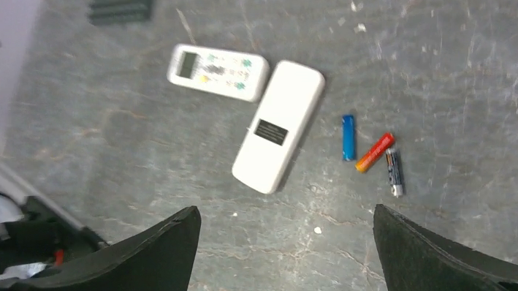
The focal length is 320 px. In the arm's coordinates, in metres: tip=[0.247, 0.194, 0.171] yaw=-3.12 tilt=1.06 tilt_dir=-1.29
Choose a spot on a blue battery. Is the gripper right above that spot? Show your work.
Blue battery: pixel (348, 150)
Where the gripper would land: (359, 213)
Error right in the picture ~ -0.007 m
Error up in the picture ~ 0.058 m
Picture right, in the arm's axes = (cos(yaw), sin(yaw)) = (cos(-3.12), sin(-3.12)) = (-1.000, -0.022)
Picture up, in the arm's axes = (-sin(yaw), cos(yaw)) = (0.022, -1.000)
Move = error right * picture right + error up * picture up = -0.007 * (-1.000, -0.022) + 0.058 * (0.022, -1.000) = (0.008, -0.058) m
Target = tip + move = (0.247, 0.194) + (0.008, -0.058) = (0.255, 0.136) m
Length of the move = sqrt(0.008**2 + (-0.058)**2) = 0.059 m
Lined up (within 0.02 m)? 0.059 >= 0.02, so no
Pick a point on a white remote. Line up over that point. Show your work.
White remote: pixel (295, 87)
Where the gripper would land: (359, 213)
Error right in the picture ~ -0.056 m
Error up in the picture ~ 0.124 m
Picture right, in the arm's axes = (cos(yaw), sin(yaw)) = (cos(-3.12), sin(-3.12)) = (-1.000, -0.022)
Picture up, in the arm's axes = (-sin(yaw), cos(yaw)) = (0.022, -1.000)
Move = error right * picture right + error up * picture up = -0.056 * (-1.000, -0.022) + 0.124 * (0.022, -1.000) = (0.059, -0.123) m
Target = tip + move = (0.247, 0.194) + (0.059, -0.123) = (0.306, 0.071) m
Length of the move = sqrt(0.059**2 + (-0.123)**2) = 0.136 m
Already lined up (within 0.02 m)? 0.136 >= 0.02, so no
